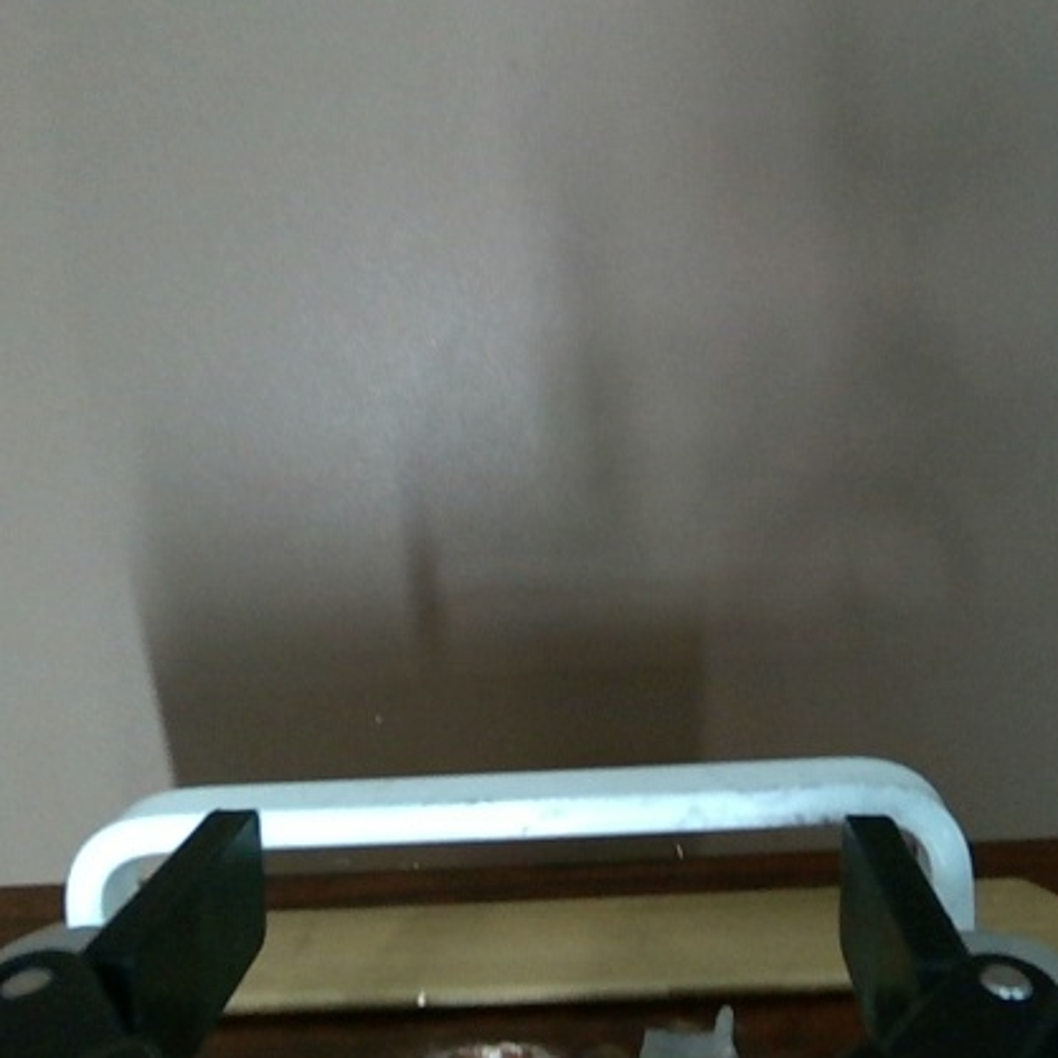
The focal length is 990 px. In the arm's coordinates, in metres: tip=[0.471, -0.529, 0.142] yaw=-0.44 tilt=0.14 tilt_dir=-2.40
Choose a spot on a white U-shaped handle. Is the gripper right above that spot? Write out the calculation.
White U-shaped handle: pixel (719, 797)
Spot straight below the gripper: (565, 787)
Error right in the image: about 0.028 m
Error up in the image: about -0.002 m
Image right, in the arm's axes = (cos(yaw), sin(yaw)) = (cos(-0.44), sin(-0.44)) = (0.905, -0.426)
Image up, in the arm's axes = (-sin(yaw), cos(yaw)) = (0.426, 0.905)
Move = error right * image right + error up * image up = 0.028 * (0.905, -0.426) + (-0.002) * (0.426, 0.905) = (0.024, -0.014) m
New position = tip + move = (0.471, -0.529) + (0.024, -0.014) = (0.495, -0.543) m
Length of the move = sqrt(0.024^2 + (-0.014)^2) = 0.028 m
Lined up (within 0.02 m)? 0.028 >= 0.02, so no
